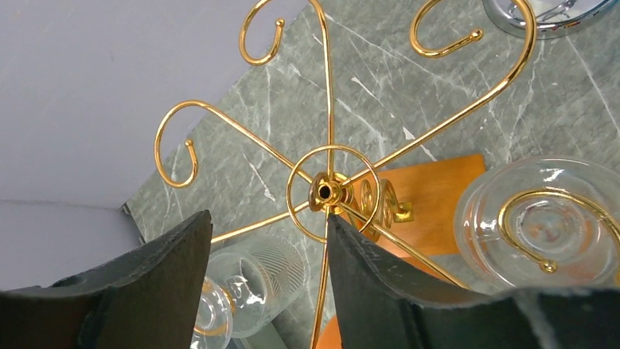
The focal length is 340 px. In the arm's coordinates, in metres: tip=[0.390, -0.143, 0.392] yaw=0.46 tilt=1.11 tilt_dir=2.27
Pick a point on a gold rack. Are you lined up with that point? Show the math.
Gold rack: at (330, 190)
Going straight down, the gripper lands at: (392, 231)
Error right in the picture ~ 0.013 m (measured parallel to the ground, though from here the point appears left of the landing spot)
Error up in the picture ~ 0.018 m
Picture right, in the arm's axes = (cos(yaw), sin(yaw)) = (cos(0.46), sin(0.46)) = (0.896, 0.444)
Picture up, in the arm's axes = (-sin(yaw), cos(yaw)) = (-0.444, 0.896)
Move = error right * picture right + error up * picture up = 0.013 * (0.896, 0.444) + 0.018 * (-0.444, 0.896) = (0.004, 0.022) m
Target = tip + move = (0.390, -0.143) + (0.004, 0.022) = (0.394, -0.121) m
Length of the move = sqrt(0.004**2 + 0.022**2) = 0.022 m
Lined up (within 0.02 m)? 0.022 >= 0.02, so no
